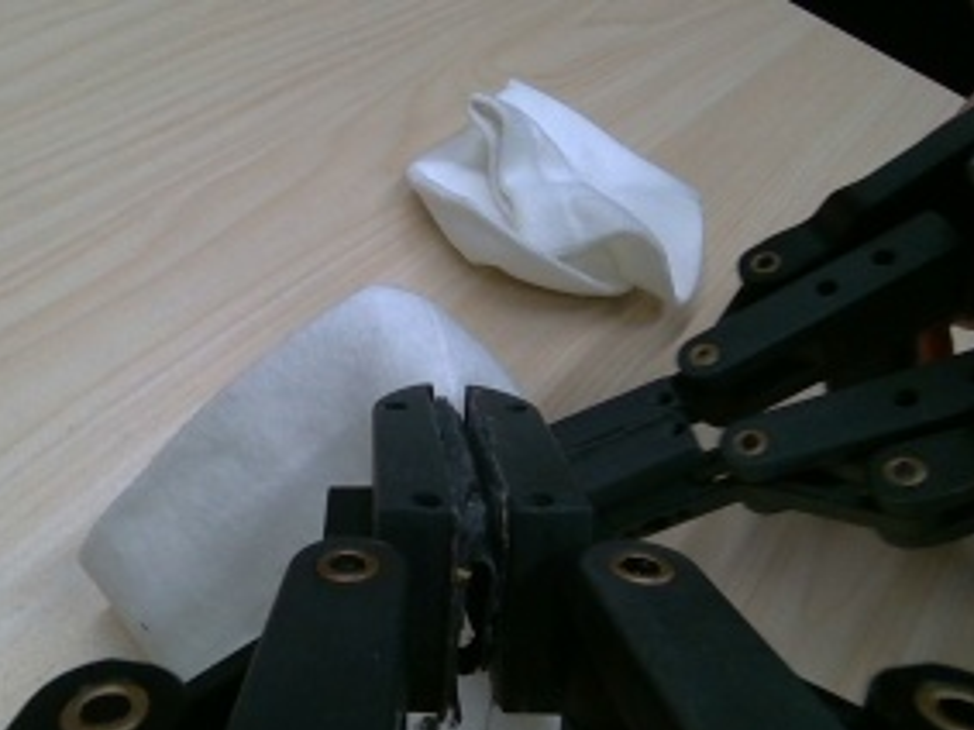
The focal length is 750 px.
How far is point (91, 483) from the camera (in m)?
0.168
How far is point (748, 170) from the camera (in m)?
0.297
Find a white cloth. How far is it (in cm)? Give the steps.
Location: (555, 208)
Edge pixels: (450, 138), (689, 295)
Span in the image = √((689 - 450)² + (295 - 138)²) = 286 px
True span ≈ 9.2 cm
Depth = focal length · true span / span in the image = 750 · 9.2 / 286 = 24.1 cm
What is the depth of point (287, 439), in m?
0.107
